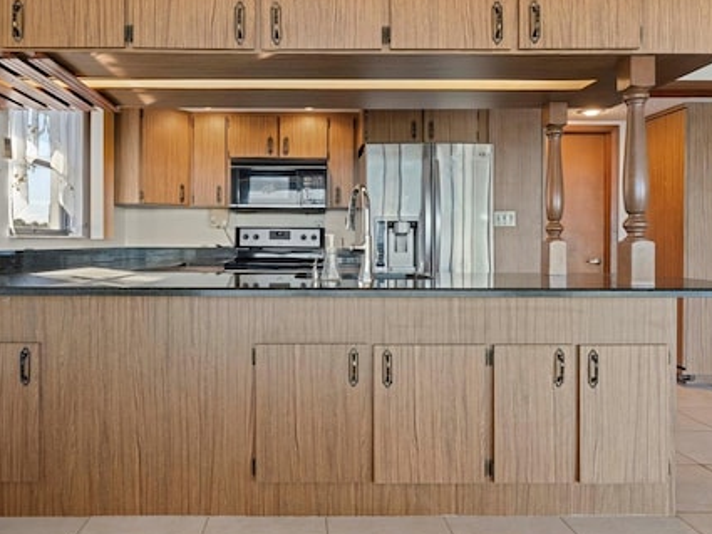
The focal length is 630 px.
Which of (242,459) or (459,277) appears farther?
(459,277)

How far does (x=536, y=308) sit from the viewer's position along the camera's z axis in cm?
242

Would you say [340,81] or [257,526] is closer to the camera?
[257,526]

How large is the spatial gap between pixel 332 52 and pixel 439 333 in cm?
115

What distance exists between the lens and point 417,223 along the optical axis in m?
4.61

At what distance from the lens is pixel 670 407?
8.16ft

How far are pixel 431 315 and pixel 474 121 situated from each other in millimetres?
2688

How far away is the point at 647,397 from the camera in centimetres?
247

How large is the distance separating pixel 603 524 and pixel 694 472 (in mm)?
844

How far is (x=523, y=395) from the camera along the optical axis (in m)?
2.43

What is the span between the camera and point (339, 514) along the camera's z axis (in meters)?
2.40

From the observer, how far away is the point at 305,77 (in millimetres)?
2803

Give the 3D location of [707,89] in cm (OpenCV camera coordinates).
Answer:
(227, -116, 425)

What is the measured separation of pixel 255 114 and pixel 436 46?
117 inches

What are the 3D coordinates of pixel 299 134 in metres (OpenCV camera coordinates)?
(-0.48, -1.11, 5.19)

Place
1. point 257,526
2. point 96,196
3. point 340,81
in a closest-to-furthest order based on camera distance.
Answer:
point 257,526 → point 340,81 → point 96,196

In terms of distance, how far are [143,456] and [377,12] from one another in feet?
6.26

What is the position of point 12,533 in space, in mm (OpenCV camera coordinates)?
(-1222, 947, 2177)

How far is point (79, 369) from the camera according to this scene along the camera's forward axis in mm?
2293

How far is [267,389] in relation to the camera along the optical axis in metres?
2.35

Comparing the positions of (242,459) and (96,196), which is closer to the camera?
(242,459)

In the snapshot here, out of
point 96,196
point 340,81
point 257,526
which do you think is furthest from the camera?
point 96,196

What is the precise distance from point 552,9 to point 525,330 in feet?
4.08
